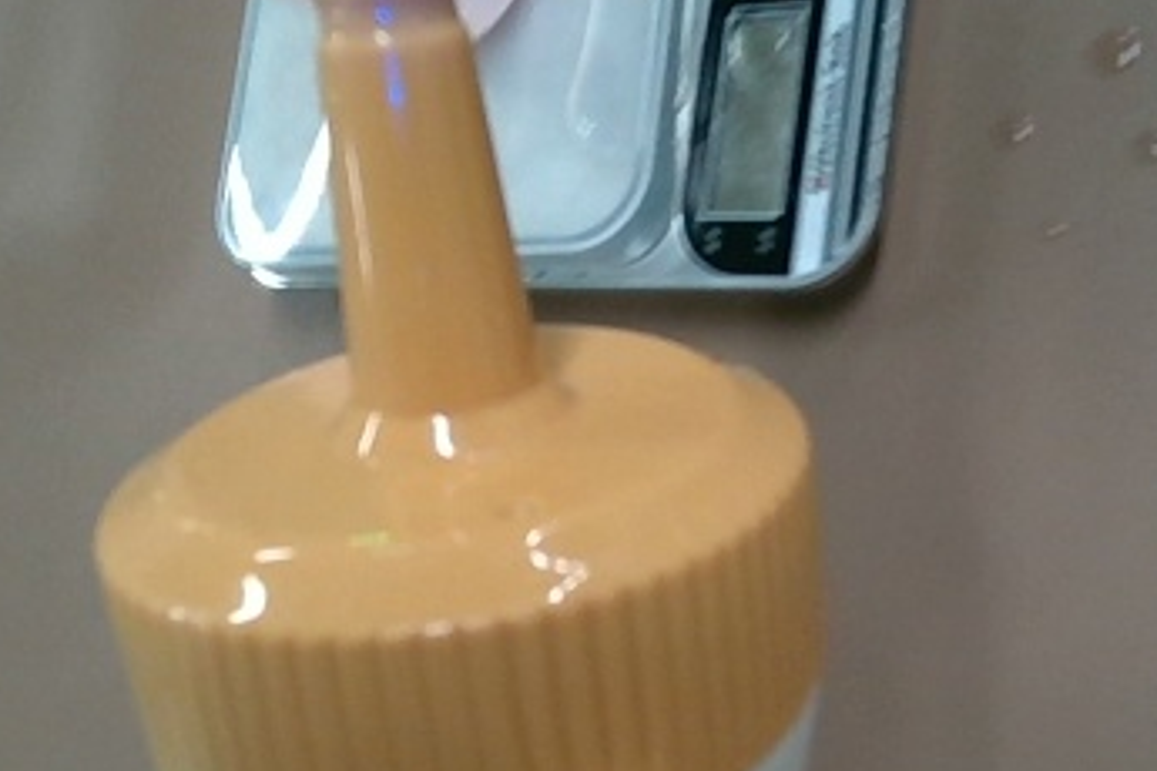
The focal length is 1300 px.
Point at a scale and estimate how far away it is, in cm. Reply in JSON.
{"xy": [692, 55], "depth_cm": 32.6}
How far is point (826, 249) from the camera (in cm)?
30.5
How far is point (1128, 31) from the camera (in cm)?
30.2
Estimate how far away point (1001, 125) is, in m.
0.31
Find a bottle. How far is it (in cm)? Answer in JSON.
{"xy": [461, 598], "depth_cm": 7.1}
